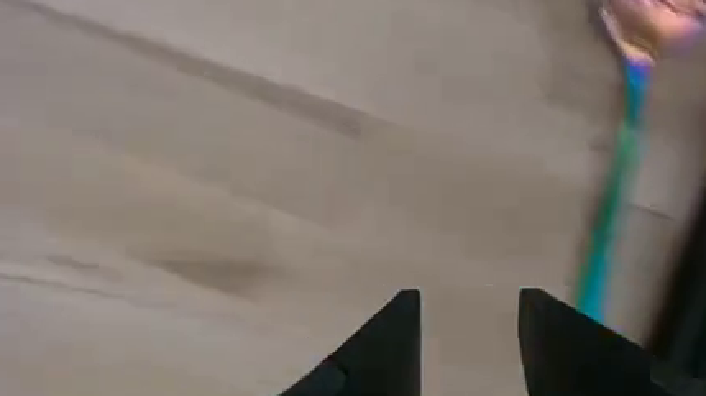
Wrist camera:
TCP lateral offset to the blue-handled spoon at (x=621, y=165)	Right: 2.5 in.
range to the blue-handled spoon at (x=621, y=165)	7.5 in.
